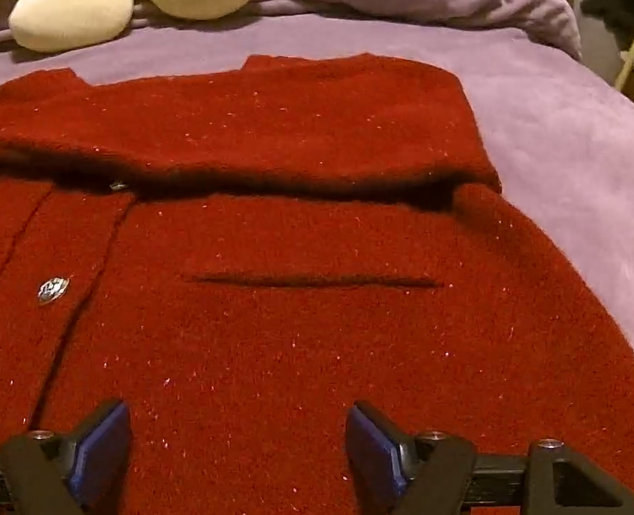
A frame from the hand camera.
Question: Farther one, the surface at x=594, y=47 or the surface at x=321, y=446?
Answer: The surface at x=594, y=47

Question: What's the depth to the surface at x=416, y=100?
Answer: 36.9 cm

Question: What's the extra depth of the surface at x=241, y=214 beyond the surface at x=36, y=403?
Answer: 10.4 cm

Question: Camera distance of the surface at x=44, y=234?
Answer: 23.5 cm

